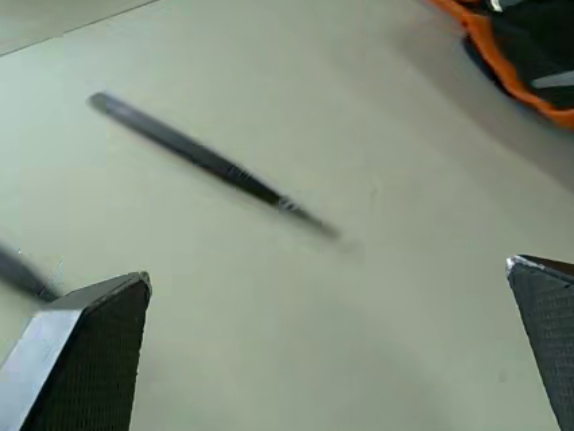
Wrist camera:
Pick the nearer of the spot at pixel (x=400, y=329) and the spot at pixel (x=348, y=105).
The spot at pixel (x=400, y=329).
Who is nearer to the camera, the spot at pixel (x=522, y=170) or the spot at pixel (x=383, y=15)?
The spot at pixel (x=522, y=170).
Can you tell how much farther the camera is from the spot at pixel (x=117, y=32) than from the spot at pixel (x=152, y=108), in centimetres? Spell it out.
Three centimetres.
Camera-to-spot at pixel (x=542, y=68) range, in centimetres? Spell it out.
Twenty-one centimetres.
